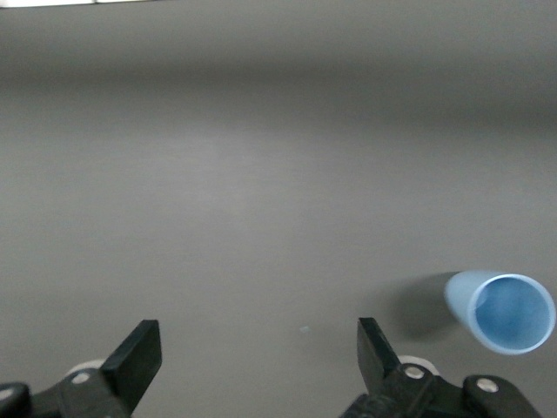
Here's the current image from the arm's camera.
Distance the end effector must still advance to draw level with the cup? Approx. 0.230 m.
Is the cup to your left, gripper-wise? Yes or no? No
